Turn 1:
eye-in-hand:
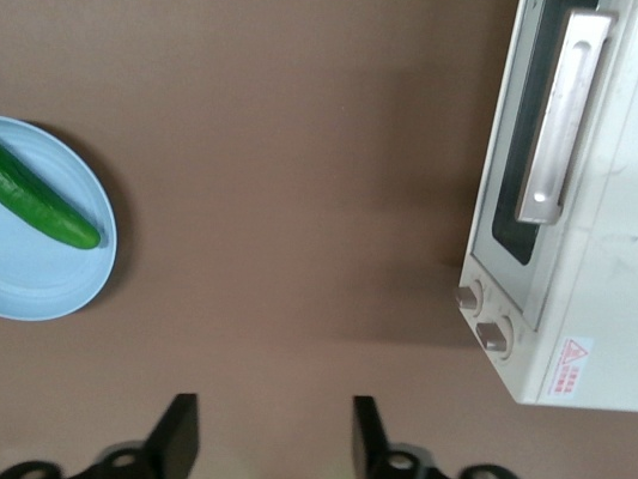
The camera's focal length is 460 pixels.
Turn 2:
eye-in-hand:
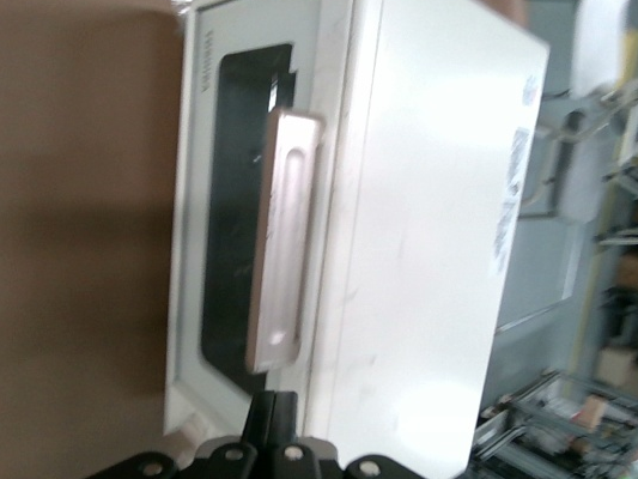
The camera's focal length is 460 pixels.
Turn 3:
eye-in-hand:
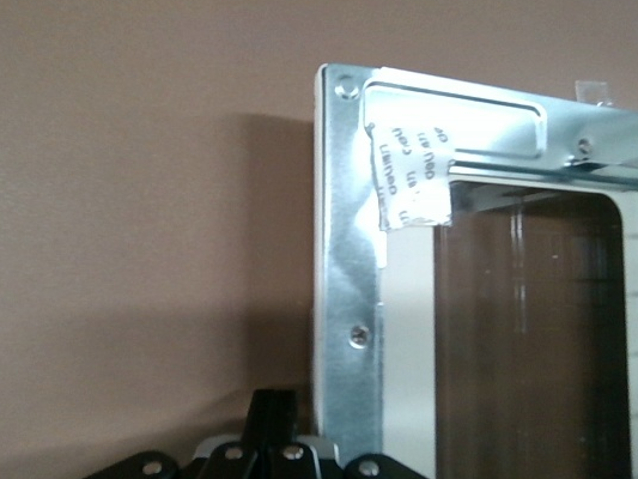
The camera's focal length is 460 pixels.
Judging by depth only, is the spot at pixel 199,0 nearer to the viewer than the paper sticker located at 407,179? No.
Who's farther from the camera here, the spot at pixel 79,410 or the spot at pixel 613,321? The spot at pixel 613,321.
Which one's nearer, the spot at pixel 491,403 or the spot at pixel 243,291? The spot at pixel 243,291.
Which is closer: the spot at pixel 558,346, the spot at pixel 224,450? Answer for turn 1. The spot at pixel 558,346.
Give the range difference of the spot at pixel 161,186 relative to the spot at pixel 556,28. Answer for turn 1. About 5.3 inches.
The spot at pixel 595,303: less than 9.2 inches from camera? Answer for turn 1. No.
